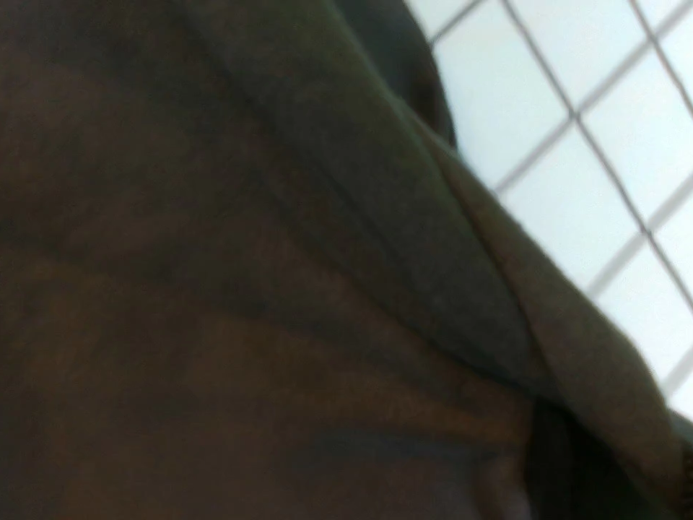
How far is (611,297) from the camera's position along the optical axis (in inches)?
9.23

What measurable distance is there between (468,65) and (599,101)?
0.052 m

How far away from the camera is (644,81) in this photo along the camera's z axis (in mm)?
235

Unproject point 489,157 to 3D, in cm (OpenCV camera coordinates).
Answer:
(4.7, -3.4, 21.5)

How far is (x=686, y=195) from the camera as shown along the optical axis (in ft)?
0.796

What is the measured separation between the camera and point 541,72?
8.69 inches

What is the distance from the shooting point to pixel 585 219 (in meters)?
0.232

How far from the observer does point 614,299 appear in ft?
0.771

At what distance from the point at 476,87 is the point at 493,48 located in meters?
0.014

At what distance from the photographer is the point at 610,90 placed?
23.1 cm

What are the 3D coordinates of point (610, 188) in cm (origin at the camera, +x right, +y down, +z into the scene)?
(9.4, -2.5, 23.4)

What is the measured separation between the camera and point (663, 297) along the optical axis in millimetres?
242

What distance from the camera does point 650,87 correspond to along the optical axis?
23.6 cm

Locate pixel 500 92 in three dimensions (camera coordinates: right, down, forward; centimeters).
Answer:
(5.1, -5.5, 21.7)
